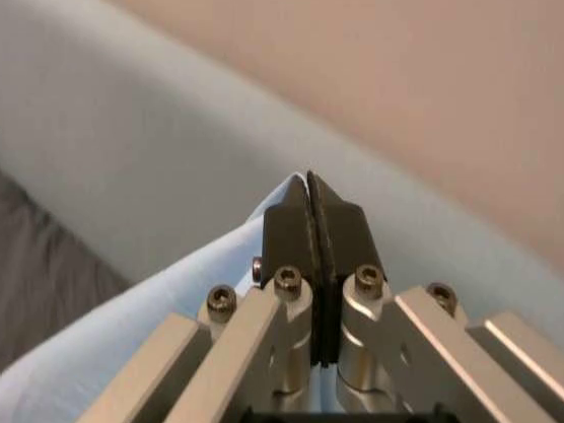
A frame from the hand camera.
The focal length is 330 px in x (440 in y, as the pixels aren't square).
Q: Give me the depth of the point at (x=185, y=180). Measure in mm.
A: Close to 566 millimeters.
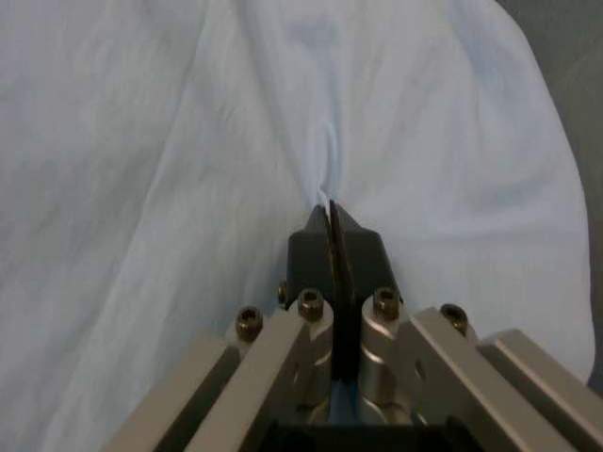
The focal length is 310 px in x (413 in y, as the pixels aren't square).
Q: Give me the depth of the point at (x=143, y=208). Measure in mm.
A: Close to 152 millimeters.
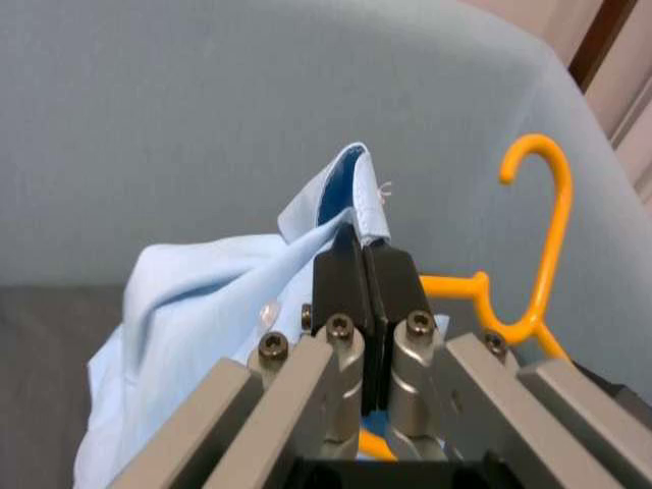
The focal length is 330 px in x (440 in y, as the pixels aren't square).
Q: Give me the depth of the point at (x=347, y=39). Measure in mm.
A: Close to 458 millimeters.
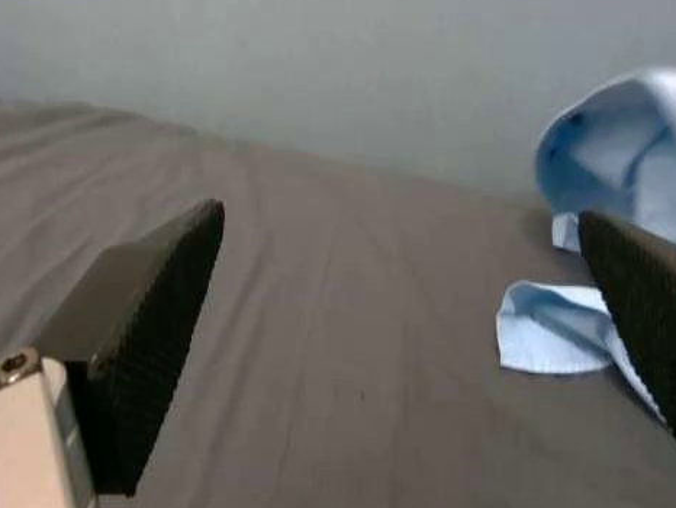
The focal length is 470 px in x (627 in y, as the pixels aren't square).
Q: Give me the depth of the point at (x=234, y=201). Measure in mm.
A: Close to 507 millimeters.
